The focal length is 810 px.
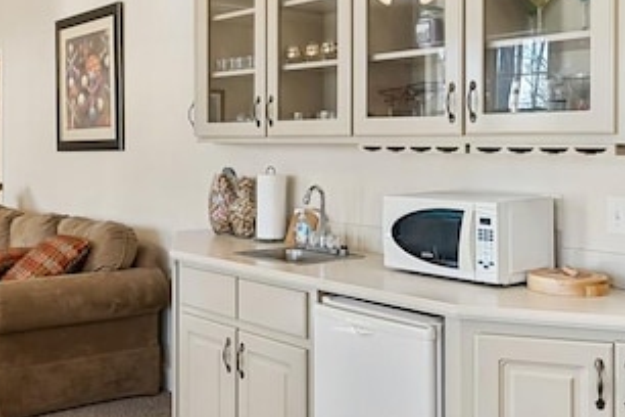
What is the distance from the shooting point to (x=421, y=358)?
231 cm

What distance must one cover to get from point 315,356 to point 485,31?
1.14 m

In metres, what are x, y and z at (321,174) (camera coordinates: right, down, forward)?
(0.03, -0.15, 3.48)

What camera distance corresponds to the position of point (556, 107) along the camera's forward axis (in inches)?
94.0

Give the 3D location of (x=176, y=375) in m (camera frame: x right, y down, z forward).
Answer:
(-0.55, 0.67, 3.27)

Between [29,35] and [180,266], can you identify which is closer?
[180,266]

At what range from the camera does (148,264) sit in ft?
14.4

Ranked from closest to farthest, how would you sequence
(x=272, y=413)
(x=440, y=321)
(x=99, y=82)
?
(x=440, y=321)
(x=272, y=413)
(x=99, y=82)

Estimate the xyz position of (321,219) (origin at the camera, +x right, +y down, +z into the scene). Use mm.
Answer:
(30, 42, 3280)

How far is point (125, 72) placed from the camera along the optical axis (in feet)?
15.0

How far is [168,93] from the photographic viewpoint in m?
4.27

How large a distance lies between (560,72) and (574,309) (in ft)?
2.19

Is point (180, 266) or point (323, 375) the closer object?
point (323, 375)

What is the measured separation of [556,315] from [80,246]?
2634 mm

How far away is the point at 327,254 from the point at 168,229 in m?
1.40

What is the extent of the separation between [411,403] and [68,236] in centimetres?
250

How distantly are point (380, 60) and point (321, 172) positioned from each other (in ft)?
2.49

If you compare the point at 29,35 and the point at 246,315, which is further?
the point at 29,35

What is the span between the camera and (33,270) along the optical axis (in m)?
3.95

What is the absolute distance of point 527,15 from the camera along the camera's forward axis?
248 centimetres

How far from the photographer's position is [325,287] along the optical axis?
2.62m

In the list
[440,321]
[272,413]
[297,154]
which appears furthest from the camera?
[297,154]

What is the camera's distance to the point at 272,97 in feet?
10.6
